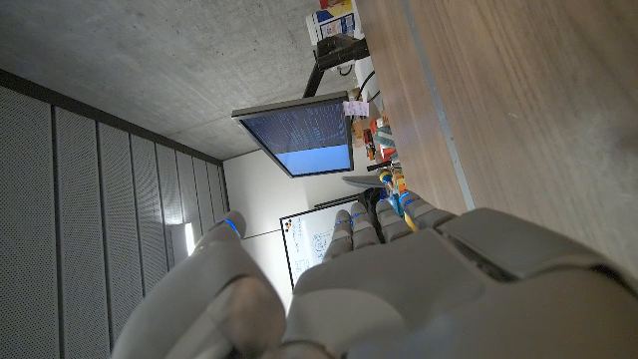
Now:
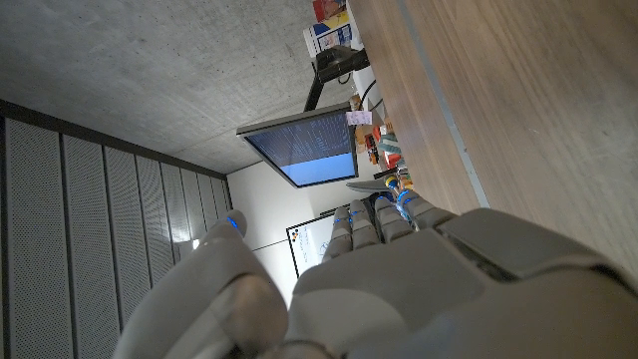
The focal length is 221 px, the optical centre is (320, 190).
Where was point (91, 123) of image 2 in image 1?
[85, 97]
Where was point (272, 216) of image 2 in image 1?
[266, 206]
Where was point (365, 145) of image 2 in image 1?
[363, 139]
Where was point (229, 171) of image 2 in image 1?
[226, 157]
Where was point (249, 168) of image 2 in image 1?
[246, 155]
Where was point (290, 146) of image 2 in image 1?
[286, 133]
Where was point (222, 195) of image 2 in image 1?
[218, 182]
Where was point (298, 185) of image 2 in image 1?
[293, 175]
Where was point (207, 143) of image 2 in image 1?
[204, 127]
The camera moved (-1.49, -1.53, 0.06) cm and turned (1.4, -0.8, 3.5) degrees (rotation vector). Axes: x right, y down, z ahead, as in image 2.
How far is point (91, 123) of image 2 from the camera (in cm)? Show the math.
Same point in image 1: (85, 97)
Lens distortion: small, but non-square pixels can throw off triangulation
Depth ≈ 134.5 cm
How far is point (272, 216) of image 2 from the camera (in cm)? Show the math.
Same point in image 1: (266, 206)
Lens distortion: small
With the camera's turn undone = (266, 206) rotated by (-1.4, 0.8, -3.5) degrees = (270, 215)
Disparity in x = 270 - 272 = -2 px, too small to triangulate
Depth ≈ 253.1 cm
